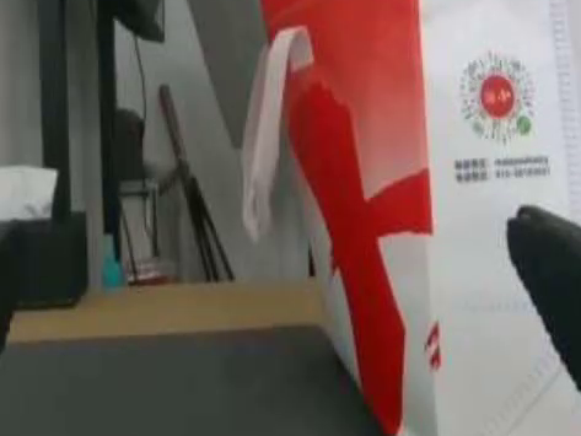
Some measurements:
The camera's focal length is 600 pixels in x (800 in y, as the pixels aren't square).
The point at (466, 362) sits 366 mm from the camera.
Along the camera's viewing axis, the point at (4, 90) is 967 mm out.
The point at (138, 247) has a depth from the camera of 2066 mm.
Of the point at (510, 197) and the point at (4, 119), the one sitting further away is the point at (4, 119).
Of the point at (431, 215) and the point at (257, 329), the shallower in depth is the point at (431, 215).
